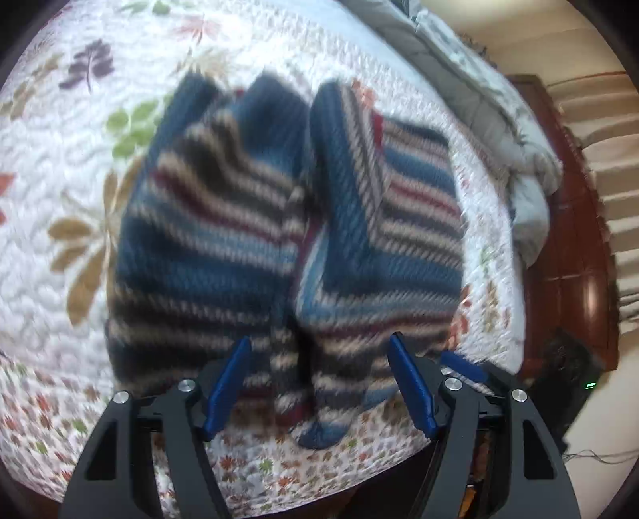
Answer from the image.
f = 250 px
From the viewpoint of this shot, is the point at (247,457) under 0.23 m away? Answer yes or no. Yes
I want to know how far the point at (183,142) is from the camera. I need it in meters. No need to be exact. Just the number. 0.11
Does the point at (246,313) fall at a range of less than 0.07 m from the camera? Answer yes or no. No
